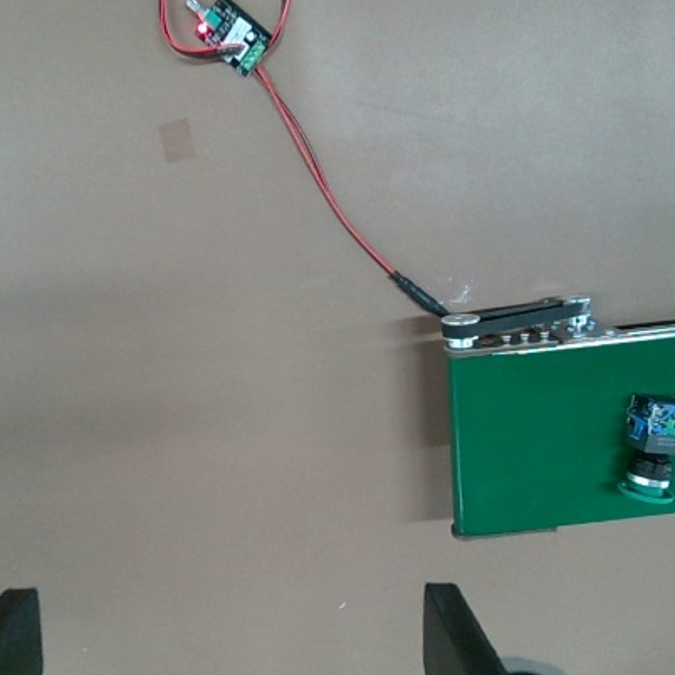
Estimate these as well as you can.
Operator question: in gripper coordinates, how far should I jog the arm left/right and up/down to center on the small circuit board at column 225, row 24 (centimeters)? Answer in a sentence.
The alignment correction needed for the small circuit board at column 225, row 24 in gripper coordinates is 2.8 centimeters to the left and 27.7 centimeters up.
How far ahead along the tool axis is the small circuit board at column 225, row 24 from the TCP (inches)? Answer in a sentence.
The approach depth from the fingertips to the small circuit board at column 225, row 24 is about 13.3 inches.
